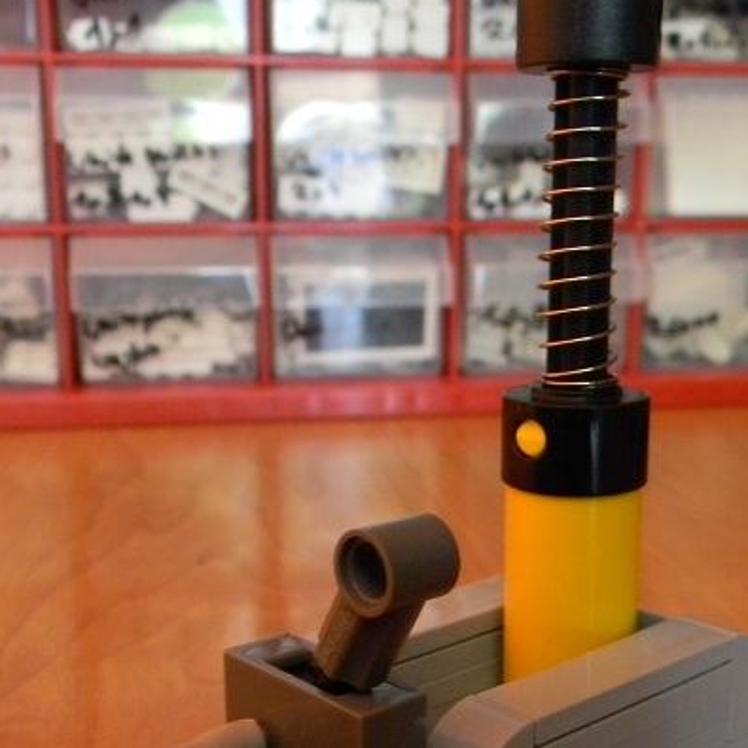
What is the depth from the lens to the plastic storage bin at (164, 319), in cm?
42.1
